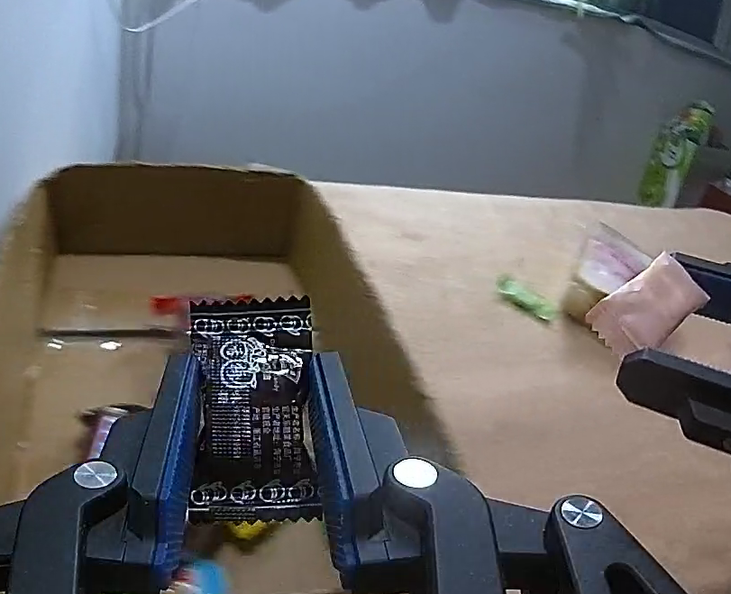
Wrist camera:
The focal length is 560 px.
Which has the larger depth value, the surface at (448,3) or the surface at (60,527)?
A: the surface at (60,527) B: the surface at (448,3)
B
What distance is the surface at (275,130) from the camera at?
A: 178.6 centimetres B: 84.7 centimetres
B
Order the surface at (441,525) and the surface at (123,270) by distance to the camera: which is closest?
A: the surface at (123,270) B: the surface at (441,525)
B
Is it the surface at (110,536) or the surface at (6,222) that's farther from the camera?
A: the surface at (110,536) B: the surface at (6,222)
B
